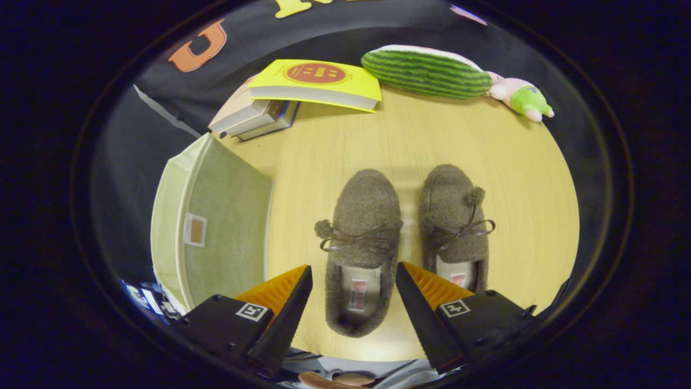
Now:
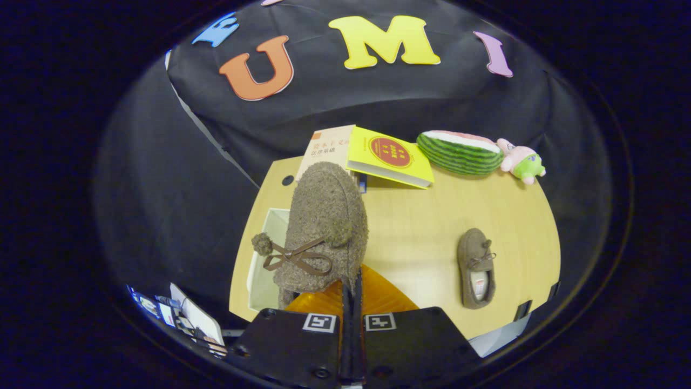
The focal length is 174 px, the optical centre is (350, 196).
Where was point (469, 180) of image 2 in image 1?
[441, 103]
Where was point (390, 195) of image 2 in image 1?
[320, 124]
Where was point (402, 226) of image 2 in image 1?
[327, 163]
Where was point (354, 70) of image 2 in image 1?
[287, 17]
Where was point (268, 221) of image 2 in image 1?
[169, 175]
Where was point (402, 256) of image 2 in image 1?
[320, 210]
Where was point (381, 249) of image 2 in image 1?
[293, 200]
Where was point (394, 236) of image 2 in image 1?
[313, 179]
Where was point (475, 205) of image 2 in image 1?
[453, 134]
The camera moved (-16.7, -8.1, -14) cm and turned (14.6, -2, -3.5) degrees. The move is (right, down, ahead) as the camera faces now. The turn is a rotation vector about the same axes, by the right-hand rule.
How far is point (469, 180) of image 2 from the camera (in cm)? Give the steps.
In image 1: (441, 103)
Lens distortion: too large to triangulate
Depth by eye ≈ 48.9 cm
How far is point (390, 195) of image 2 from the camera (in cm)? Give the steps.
In image 1: (320, 124)
Lens distortion: too large to triangulate
Depth by eye ≈ 51.8 cm
